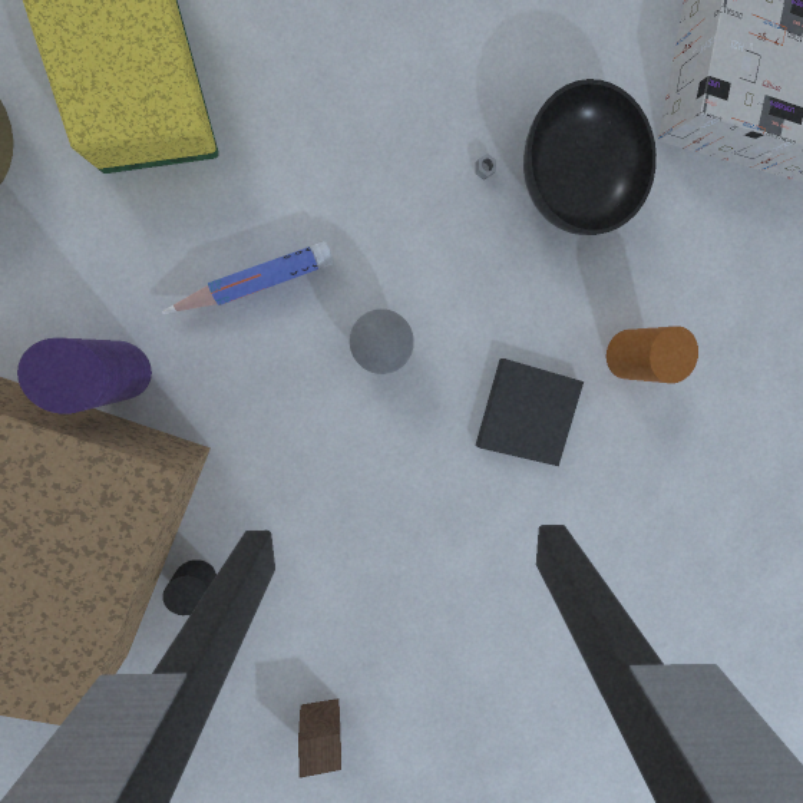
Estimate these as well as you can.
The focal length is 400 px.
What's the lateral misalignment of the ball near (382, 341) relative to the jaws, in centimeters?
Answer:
1.3 left
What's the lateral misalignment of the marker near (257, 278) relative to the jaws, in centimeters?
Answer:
9.2 left
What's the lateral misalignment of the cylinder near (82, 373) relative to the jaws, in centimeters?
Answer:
16.2 left
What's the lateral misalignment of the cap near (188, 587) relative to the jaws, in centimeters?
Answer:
14.0 left
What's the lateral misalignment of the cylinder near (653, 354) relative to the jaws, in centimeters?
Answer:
17.5 right
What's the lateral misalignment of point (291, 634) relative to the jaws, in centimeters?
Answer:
8.4 left
